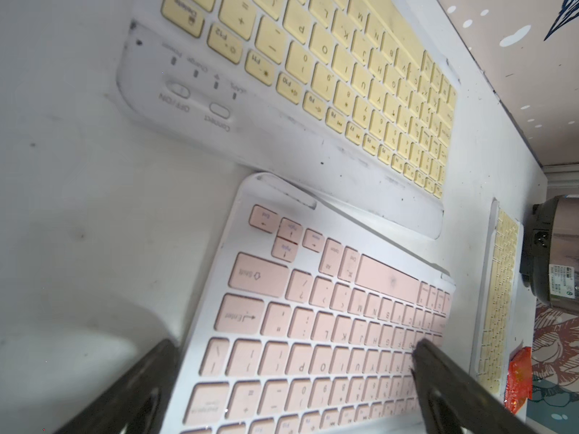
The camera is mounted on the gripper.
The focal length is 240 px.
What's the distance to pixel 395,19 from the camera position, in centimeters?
16.8
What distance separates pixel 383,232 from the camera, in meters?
0.170
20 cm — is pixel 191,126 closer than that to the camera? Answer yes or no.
yes
